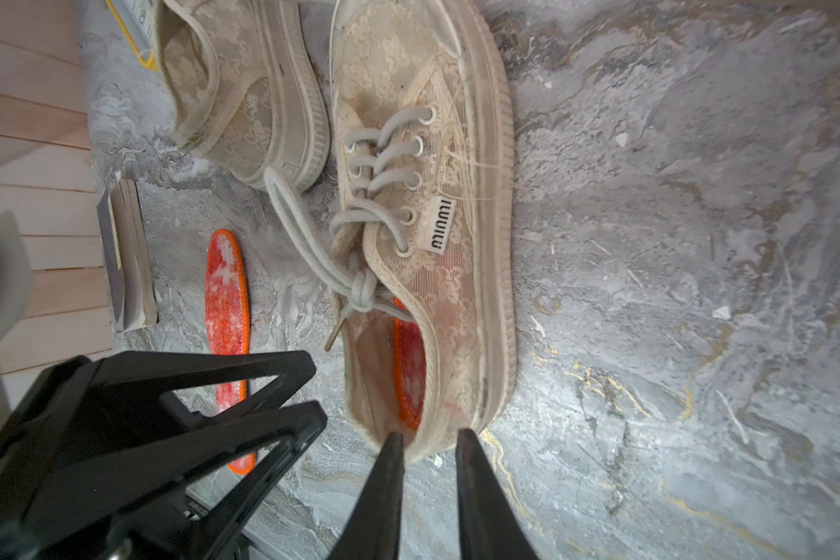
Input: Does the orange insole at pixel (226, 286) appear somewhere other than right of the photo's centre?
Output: yes
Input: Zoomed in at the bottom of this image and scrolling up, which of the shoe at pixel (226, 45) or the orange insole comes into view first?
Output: the orange insole
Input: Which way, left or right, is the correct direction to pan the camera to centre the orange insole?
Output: left
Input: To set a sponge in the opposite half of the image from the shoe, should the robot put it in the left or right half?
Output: right
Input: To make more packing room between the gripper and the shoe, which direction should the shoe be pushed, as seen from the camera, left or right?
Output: left
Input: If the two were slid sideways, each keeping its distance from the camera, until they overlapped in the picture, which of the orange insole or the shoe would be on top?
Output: the shoe
